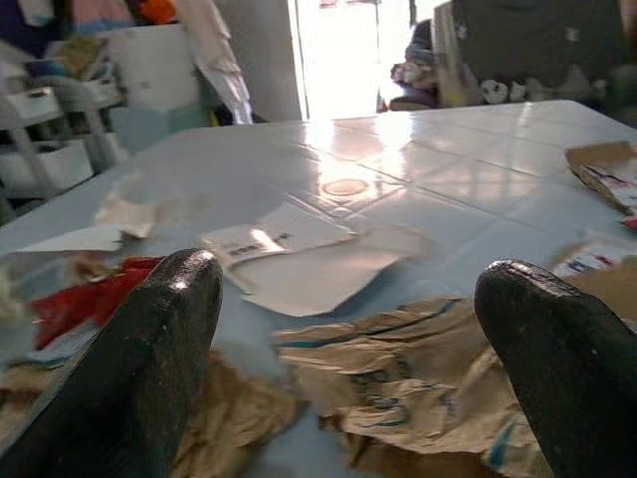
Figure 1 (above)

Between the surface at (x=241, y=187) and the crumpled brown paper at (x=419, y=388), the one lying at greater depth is the surface at (x=241, y=187).
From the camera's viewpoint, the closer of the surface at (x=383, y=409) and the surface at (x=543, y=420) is the surface at (x=543, y=420).
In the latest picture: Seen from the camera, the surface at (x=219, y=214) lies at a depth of 43.1 cm.
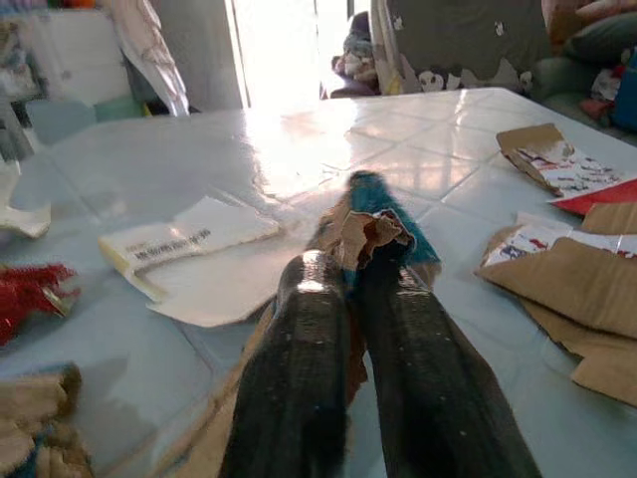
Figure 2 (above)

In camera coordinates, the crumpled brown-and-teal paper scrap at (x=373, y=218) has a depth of 9.1 cm.
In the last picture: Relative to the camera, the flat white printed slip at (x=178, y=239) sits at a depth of 30.3 cm.
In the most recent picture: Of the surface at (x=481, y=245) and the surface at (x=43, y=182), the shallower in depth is the surface at (x=481, y=245).
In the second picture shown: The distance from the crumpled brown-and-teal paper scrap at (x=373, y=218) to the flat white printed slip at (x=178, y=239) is 24.4 cm.
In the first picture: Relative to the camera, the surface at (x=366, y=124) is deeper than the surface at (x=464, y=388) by 56.9 cm.
